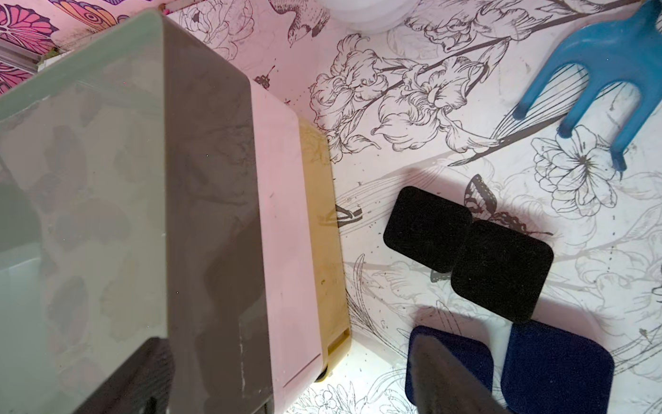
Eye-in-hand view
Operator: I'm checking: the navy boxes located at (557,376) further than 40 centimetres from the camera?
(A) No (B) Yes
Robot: (A)
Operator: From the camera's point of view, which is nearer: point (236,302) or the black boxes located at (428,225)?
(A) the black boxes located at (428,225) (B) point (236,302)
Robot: (B)
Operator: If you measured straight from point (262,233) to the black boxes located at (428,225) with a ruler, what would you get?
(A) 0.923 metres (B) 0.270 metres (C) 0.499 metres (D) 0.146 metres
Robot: (D)
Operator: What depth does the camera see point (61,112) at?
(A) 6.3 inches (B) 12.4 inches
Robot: (A)
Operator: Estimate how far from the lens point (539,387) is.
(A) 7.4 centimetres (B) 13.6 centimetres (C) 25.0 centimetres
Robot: (C)
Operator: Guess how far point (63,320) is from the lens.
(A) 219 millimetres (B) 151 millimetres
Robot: (B)
